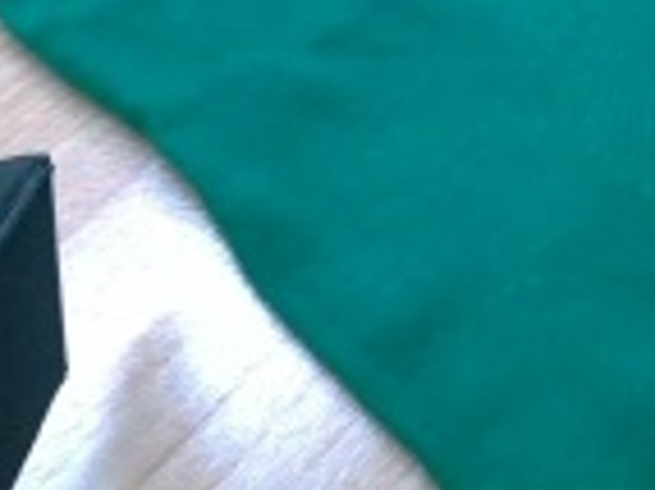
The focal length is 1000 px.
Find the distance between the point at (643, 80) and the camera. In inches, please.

About 5.7 inches

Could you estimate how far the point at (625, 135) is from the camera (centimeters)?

About 14.3 centimeters

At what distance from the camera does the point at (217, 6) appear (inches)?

About 5.9 inches

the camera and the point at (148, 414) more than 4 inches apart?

Yep

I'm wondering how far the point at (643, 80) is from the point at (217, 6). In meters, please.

About 0.065 meters

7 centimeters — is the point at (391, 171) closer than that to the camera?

Nope

